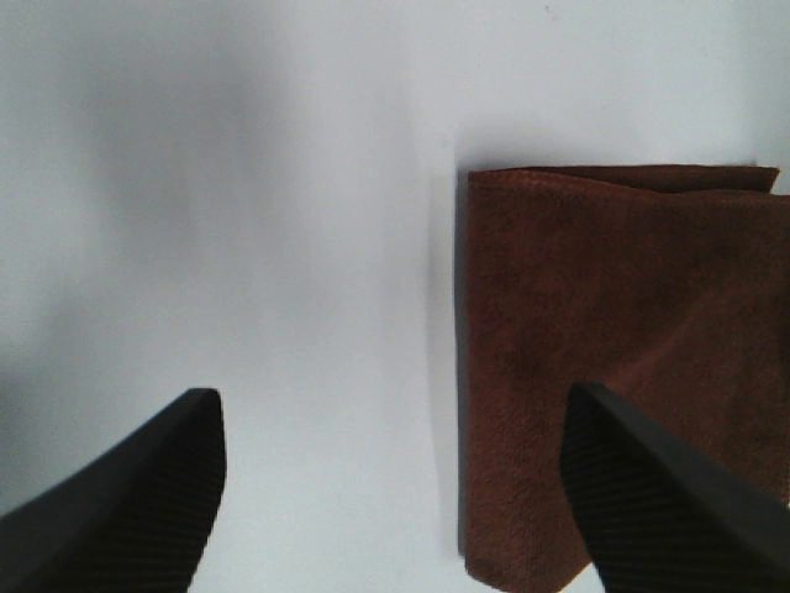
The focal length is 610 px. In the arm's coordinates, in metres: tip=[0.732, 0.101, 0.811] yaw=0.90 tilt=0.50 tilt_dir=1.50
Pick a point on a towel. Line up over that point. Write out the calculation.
Towel: at (637, 281)
Going straight down, the gripper lands at: (278, 342)
Gap right in the picture ≈ 0.147 m
Gap up in the picture ≈ 0.018 m
Picture right, in the arm's axes = (cos(yaw), sin(yaw)) = (cos(0.90), sin(0.90)) = (0.622, 0.783)
Picture up, in the arm's axes = (-sin(yaw), cos(yaw)) = (-0.783, 0.622)
Move = gap right × picture right + gap up × picture up = 0.147 × (0.622, 0.783) + 0.018 × (-0.783, 0.622) = (0.077, 0.126) m
Target = tip + move = (0.732, 0.101) + (0.077, 0.126) = (0.809, 0.227) m
Length of the move = √(0.077² + 0.126²) = 0.148 m
Lined up to begin with (within 0.02 m)? 0.148 ≥ 0.02, so no
